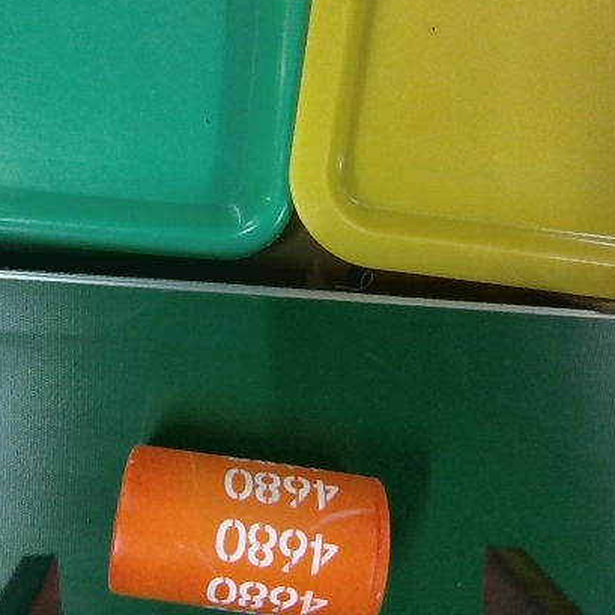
The camera sees the orange cylinder at pixel [227, 533] at a depth of 8.0 inches.
The camera sees the yellow tray at pixel [493, 125] at a depth of 11.4 inches.
The true width of the orange cylinder at pixel [227, 533] is 1.7 inches.
The overall length of the orange cylinder at pixel [227, 533] works out to 3.2 inches.
Between the yellow tray at pixel [493, 125] and the orange cylinder at pixel [227, 533], the distance is 7.8 inches.
